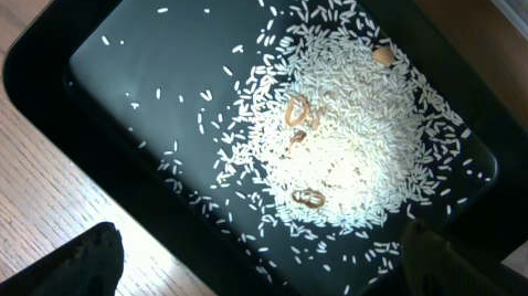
What is the distance that the fingertips are from the black tray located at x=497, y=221? Roughly is fine. Say it as you would aloud. eight inches
